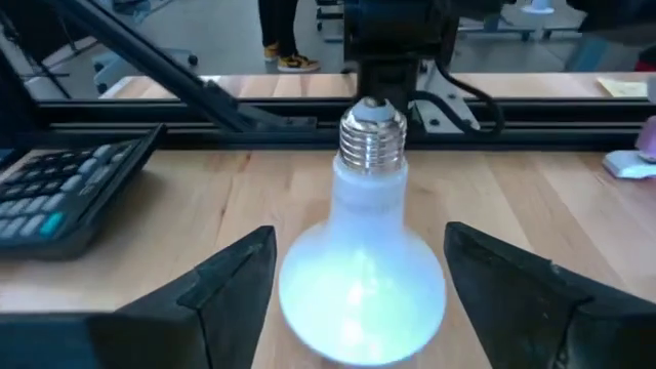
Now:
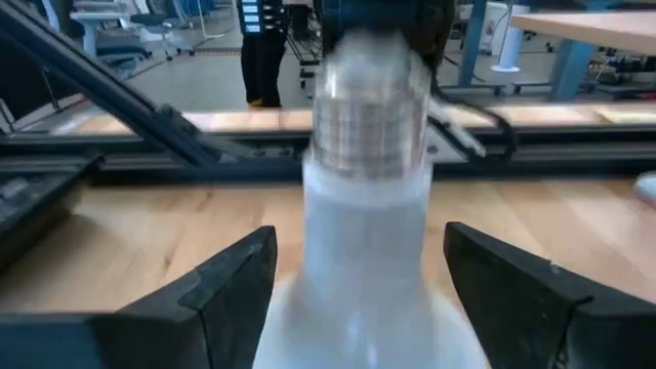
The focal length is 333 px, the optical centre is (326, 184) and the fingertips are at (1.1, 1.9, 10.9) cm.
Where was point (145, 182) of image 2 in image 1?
[195, 143]
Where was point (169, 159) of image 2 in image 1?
[212, 123]
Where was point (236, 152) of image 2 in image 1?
[268, 120]
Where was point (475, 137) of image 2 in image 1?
[471, 112]
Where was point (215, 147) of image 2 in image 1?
[252, 116]
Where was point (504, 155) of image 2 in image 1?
[494, 130]
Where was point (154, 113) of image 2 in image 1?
[202, 89]
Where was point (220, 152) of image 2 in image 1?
[256, 120]
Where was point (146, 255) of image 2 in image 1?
[205, 206]
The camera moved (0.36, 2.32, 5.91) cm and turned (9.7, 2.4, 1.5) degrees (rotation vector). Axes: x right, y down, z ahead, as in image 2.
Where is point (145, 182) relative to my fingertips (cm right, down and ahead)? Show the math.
Same point in image 1: (195, 143)
Lens distortion: small
With the camera's turn undone = (195, 143) rotated by (-9.7, -2.4, -1.5) degrees = (179, 203)
Disparity in x = 179 − 145 = 34 px
Pixels from centre = 179 − 326 = -147 px
Depth = (focal length × move right − pixels from centre × move ahead) / disparity = (333 × 0.36 − (-147) × 5.91) / 34 = (119.88 − (-868.77)) / 34 = 988.65 / 34 = 29.1 cm
Right of the camera ≈ -16.0 cm
Down from the camera ≈ -0.1 cm
Offset = (right, down, depth) − fingertips = (-16.0, -0.1, 29.1) − (1.1, 1.9, 10.9) = (-17.1, -2.0, 18.2) cm
Between the fingers? no
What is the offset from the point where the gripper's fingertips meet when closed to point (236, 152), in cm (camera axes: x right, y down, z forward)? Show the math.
Same point in image 1: (268, 120)
Lens distortion: small
With the camera's turn undone = (268, 120) rotated by (-9.7, -2.4, -1.5) degrees = (254, 179)
Disparity in y = 179 − 152 = 27 px
Pixels from centre = 179 − 184 = -5 px
Depth = (focal length × move down − pixels from centre × move ahead) / disparity = (333 × 2.32 − (-5) × 5.91) / 27 = (772.56 − (-29.55)) / 27 = 802.11 / 27 = 29.7 cm
Right of the camera = (x − centre x) × depth / focal length = (236 − 326) × 29.7 / 333 = -8.0 cm
Down from the camera = (y − centre y) × depth / focal length = (152 − 184) × 29.7 / 333 = -2.9 cm
Offset = (right, down, depth) − fingertips = (-8.0, -2.9, 29.7) − (1.1, 1.9, 10.9) = (-9.1, -4.8, 18.8) cm
Between the fingers? no
